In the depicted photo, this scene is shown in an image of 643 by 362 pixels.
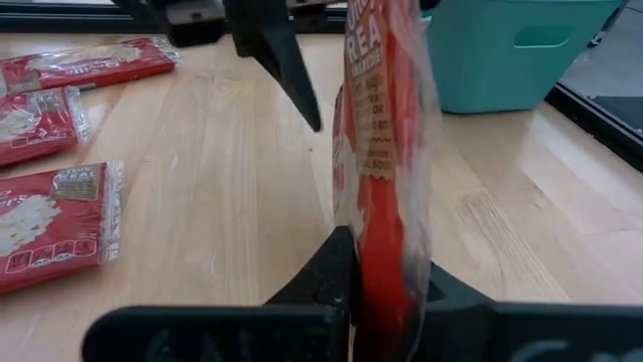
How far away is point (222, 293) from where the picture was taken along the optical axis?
188 millimetres

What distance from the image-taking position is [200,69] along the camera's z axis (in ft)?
1.30

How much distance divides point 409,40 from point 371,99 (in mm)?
16

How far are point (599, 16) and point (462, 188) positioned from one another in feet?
0.66

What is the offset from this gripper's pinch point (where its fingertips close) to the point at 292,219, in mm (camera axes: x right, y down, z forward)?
(-32, 8, 122)

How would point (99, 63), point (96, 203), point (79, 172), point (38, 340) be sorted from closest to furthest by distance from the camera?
point (38, 340), point (96, 203), point (79, 172), point (99, 63)

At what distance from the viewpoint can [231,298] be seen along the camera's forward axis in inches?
7.33

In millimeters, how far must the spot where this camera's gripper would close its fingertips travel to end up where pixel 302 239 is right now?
115

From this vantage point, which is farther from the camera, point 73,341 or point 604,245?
point 604,245

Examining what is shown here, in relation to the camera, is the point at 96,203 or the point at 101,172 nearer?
the point at 96,203

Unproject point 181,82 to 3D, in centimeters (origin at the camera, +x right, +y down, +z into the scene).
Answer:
(-16.3, -11.4, 37.0)

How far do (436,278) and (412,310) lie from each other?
0.039 feet

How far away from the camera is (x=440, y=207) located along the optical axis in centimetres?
25.0

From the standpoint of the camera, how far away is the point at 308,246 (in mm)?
216

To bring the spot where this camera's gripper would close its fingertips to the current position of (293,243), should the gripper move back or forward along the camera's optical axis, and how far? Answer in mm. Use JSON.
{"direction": "forward", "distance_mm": 108}

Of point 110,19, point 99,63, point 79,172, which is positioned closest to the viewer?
point 79,172

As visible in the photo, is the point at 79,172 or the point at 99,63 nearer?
the point at 79,172

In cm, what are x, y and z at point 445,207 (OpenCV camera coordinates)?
(9.4, 1.9, 25.0)

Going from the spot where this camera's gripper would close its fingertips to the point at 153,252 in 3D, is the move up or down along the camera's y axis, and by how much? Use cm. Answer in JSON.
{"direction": "down", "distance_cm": 2.6}

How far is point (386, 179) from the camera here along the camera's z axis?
70mm

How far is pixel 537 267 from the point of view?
21.4cm

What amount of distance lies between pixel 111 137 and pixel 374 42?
0.29 m

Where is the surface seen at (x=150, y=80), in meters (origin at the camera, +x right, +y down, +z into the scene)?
(-0.198, -0.116, 0.369)

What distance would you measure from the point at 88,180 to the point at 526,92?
1.341 feet

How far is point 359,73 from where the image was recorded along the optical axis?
0.09 meters

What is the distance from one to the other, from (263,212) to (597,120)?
13.83 inches

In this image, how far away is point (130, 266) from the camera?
196 mm
